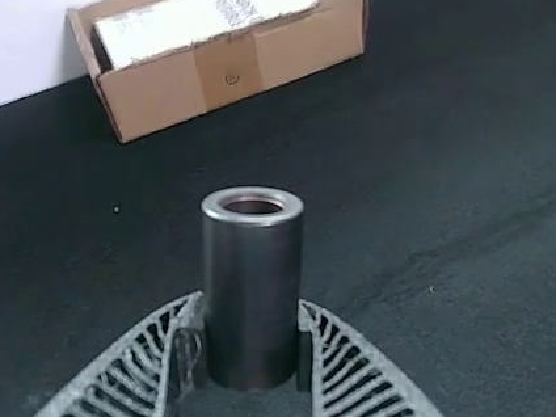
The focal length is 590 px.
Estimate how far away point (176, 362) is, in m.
0.113
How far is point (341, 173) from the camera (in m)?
0.333
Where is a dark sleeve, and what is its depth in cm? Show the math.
Position in the image: (252, 264)
Opposite edges: (252, 186), (252, 390)
Size in pixels = 390 - 186 = 204 px
True size ≈ 4.3 cm
Distance from the camera = focal length · true size / size in pixels = 590 · 4.3 / 204 = 12.4 cm
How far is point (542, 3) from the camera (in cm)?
42.1
